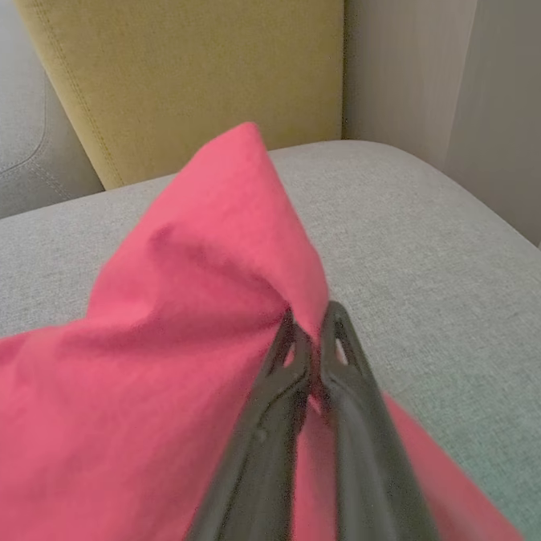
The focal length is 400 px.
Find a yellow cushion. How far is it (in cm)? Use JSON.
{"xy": [190, 48], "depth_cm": 36.4}
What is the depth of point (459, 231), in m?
0.275
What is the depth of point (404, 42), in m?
0.387
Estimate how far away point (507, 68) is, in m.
0.346
